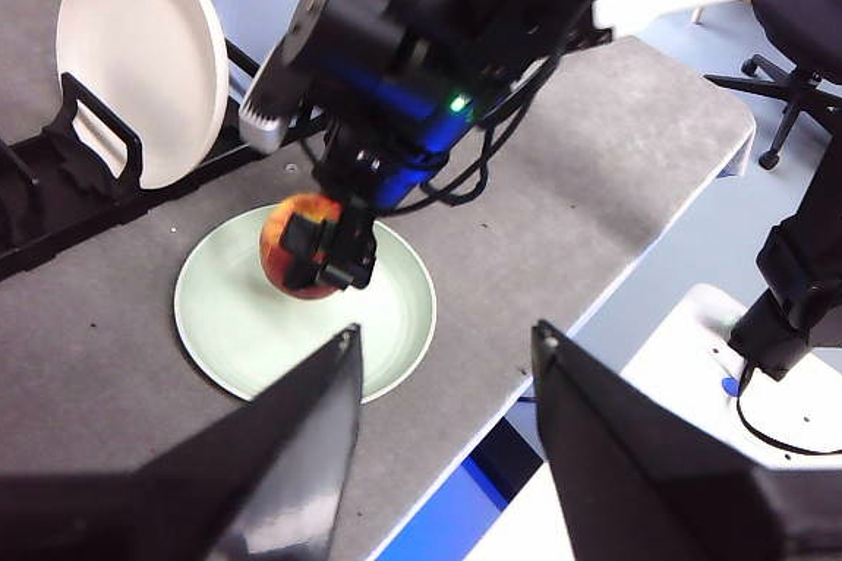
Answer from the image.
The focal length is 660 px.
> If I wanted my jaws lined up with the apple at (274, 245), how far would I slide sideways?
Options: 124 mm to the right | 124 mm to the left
124 mm to the left
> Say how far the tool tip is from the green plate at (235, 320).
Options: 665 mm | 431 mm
431 mm
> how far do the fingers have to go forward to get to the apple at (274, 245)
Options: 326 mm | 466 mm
326 mm
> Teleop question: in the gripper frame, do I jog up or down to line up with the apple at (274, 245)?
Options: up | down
down
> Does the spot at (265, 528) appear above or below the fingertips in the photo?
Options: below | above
below
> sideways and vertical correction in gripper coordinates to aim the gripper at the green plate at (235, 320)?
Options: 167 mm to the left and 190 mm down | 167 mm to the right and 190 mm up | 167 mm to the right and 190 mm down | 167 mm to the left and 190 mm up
167 mm to the left and 190 mm down
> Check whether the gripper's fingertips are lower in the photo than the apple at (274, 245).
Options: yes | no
yes
